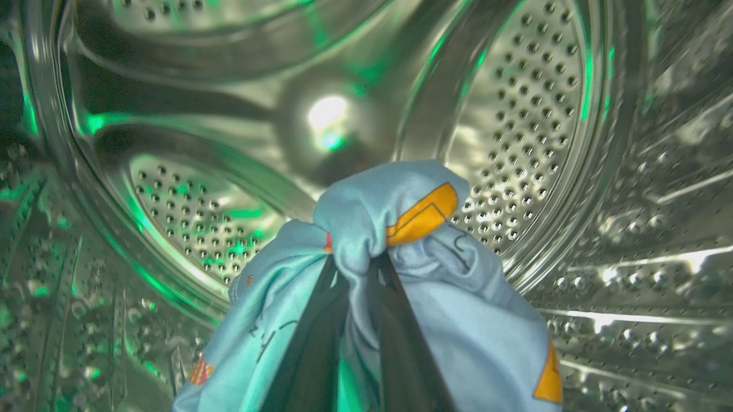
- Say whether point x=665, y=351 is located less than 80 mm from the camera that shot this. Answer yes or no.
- no
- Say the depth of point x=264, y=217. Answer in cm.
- 29.3 cm
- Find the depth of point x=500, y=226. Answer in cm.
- 30.4 cm
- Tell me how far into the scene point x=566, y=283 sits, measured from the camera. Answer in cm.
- 27.8 cm
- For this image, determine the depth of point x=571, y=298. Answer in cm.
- 26.6 cm
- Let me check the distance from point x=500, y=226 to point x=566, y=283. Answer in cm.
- 8.3 cm
